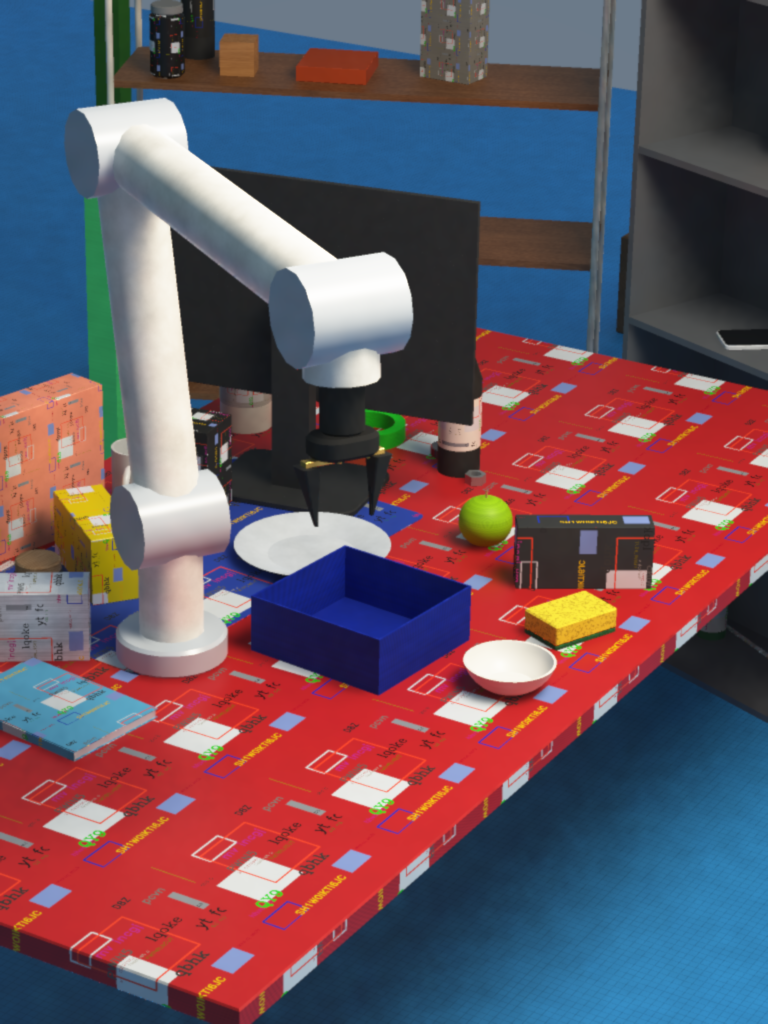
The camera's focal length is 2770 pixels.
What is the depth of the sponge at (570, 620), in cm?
341.6
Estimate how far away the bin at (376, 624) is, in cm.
336.9
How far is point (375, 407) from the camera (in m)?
3.730
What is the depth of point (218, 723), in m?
3.191
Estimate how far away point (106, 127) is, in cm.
312.9
